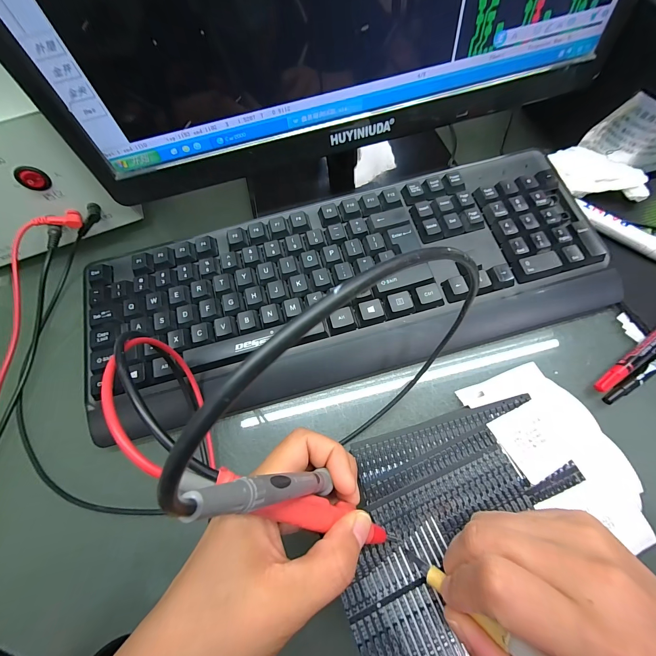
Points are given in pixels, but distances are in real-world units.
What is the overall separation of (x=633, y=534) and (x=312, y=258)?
10.77 inches

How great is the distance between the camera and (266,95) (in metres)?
0.442

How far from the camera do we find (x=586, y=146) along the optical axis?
28.7cm

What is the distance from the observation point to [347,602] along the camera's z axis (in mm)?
165

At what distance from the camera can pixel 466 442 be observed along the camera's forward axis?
0.196 meters

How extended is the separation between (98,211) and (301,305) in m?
0.235

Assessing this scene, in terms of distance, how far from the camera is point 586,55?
0.243 meters

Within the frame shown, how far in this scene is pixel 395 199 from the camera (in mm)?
260

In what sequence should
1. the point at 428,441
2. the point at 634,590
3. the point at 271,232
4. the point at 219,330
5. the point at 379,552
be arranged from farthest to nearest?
the point at 271,232 → the point at 219,330 → the point at 428,441 → the point at 379,552 → the point at 634,590

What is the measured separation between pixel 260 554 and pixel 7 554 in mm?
247

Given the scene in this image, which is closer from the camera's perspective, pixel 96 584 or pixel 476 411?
pixel 476 411

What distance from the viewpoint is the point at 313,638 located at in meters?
0.184

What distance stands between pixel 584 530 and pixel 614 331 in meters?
0.181

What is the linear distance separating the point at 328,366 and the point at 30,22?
0.911ft

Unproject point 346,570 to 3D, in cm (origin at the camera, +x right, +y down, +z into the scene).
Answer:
(0.8, 10.9, 13.0)

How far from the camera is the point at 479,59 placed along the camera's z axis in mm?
229

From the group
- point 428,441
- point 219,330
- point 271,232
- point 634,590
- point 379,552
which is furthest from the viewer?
point 271,232

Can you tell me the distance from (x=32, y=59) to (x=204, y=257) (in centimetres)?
14.7

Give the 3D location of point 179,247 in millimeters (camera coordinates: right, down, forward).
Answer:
(-132, -72, 256)

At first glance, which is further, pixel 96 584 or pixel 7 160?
pixel 96 584

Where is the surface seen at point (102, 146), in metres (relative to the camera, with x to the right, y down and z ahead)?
(-0.174, -0.140, 0.222)

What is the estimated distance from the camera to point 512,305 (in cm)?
23.6

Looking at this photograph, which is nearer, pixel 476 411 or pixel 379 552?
pixel 379 552
